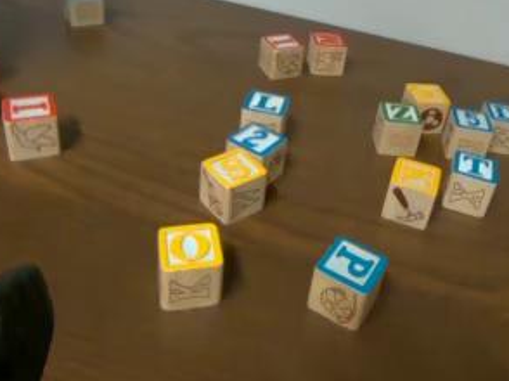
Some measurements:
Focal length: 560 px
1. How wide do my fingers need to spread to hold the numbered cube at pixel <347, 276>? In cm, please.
3.3 cm
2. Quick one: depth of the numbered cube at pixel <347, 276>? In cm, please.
27.8 cm
